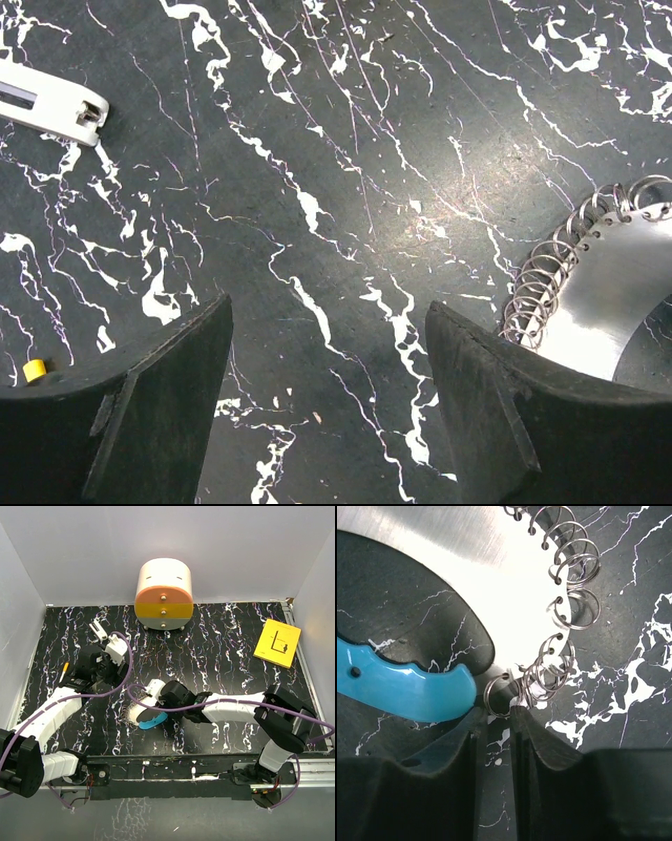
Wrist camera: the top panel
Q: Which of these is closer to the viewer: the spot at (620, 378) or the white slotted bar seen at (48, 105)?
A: spot at (620, 378)
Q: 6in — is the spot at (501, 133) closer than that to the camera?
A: no
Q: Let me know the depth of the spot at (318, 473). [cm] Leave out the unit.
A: 25.7
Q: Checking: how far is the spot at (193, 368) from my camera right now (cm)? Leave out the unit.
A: 11.0
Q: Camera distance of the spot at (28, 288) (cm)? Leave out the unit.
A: 31.3
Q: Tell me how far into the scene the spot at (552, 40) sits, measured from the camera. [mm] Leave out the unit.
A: 249
